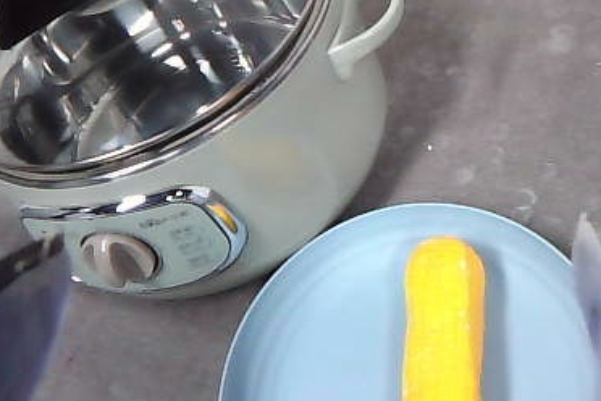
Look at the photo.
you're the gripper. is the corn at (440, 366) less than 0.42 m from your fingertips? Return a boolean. true
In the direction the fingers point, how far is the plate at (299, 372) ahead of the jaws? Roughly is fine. around 0.20 m
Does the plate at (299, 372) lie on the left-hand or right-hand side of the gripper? left
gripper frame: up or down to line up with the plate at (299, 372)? down
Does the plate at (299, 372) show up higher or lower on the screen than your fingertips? lower
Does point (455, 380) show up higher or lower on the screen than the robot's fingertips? lower
